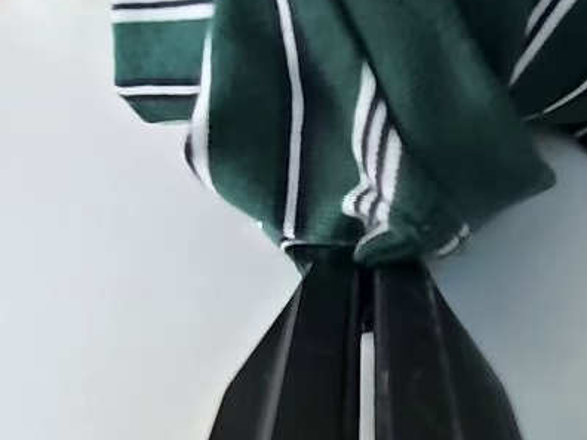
If you measured straight from the surface at [297, 341] to the surface at [436, 135] with a ruler, what would you get?
1. 1.9 cm 2. 4.1 cm 3. 2.8 cm
=> 2
depth from camera for the surface at [297, 341]
1. 6.6 cm 2. 3.0 cm
=> 1
Compute the depth of the surface at [289, 11] in camera coordinates.
1. 31.1 cm 2. 3.6 cm 3. 15.2 cm 4. 7.4 cm
=> 4
What's the as-the-crow-flies distance from the surface at [289, 11] to the surface at [420, 0]?
1. 2.1 cm 2. 0.5 cm 3. 1.0 cm
=> 1
Quick one: depth of the surface at [421, 222]?
1. 7.7 cm 2. 3.6 cm 3. 1.6 cm
=> 1
Tell me how far into the scene the surface at [433, 128] sits, measured from the camera.
1. 1.5 cm 2. 2.6 cm 3. 4.3 cm 4. 7.3 cm
=> 4
